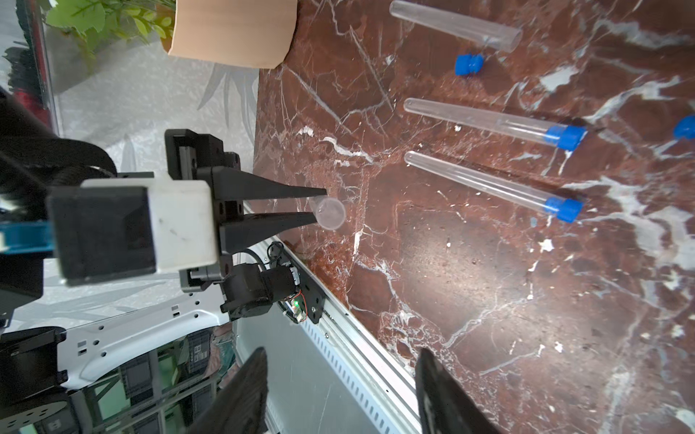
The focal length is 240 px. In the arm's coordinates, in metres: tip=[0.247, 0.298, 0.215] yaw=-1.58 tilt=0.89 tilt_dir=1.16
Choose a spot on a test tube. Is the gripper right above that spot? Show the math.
Test tube: pixel (544, 202)
Spot straight below the gripper: (506, 254)
Error right in the image ≈ 0.025 m
Error up in the image ≈ 0.048 m
Image right, in the arm's axes = (cos(yaw), sin(yaw)) = (cos(-1.58), sin(-1.58)) = (-0.009, -1.000)
Image up, in the arm's axes = (-sin(yaw), cos(yaw)) = (1.000, -0.009)
Move = error right × image right + error up × image up = 0.025 × (-0.009, -1.000) + 0.048 × (1.000, -0.009) = (0.048, -0.025) m
Target = tip + move = (0.247, 0.298) + (0.048, -0.025) = (0.295, 0.273) m
Distance to move = √(0.048² + (-0.025)²) = 0.054 m
Lined up (within 0.02 m)? 0.054 ≥ 0.02, so no
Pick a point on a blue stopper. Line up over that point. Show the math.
Blue stopper: pixel (469, 64)
Spot straight below the gripper: (506, 254)
Error right in the image ≈ -0.040 m
Error up in the image ≈ 0.163 m
Image right, in the arm's axes = (cos(yaw), sin(yaw)) = (cos(-1.58), sin(-1.58)) = (-0.009, -1.000)
Image up, in the arm's axes = (-sin(yaw), cos(yaw)) = (1.000, -0.009)
Move = error right × image right + error up × image up = -0.040 × (-0.009, -1.000) + 0.163 × (1.000, -0.009) = (0.163, 0.039) m
Target = tip + move = (0.247, 0.298) + (0.163, 0.039) = (0.410, 0.337) m
Distance to move = √(0.163² + 0.039²) = 0.168 m
Already lined up (within 0.02 m)? 0.168 ≥ 0.02, so no
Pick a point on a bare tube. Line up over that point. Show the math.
Bare tube: pixel (493, 35)
Spot straight below the gripper: (506, 254)
Error right in the image ≈ -0.026 m
Error up in the image ≈ 0.184 m
Image right, in the arm's axes = (cos(yaw), sin(yaw)) = (cos(-1.58), sin(-1.58)) = (-0.009, -1.000)
Image up, in the arm's axes = (-sin(yaw), cos(yaw)) = (1.000, -0.009)
Move = error right × image right + error up × image up = -0.026 × (-0.009, -1.000) + 0.184 × (1.000, -0.009) = (0.184, 0.024) m
Target = tip + move = (0.247, 0.298) + (0.184, 0.024) = (0.431, 0.322) m
Distance to move = √(0.184² + 0.024²) = 0.186 m
Already lined up (within 0.02 m)? 0.186 ≥ 0.02, so no
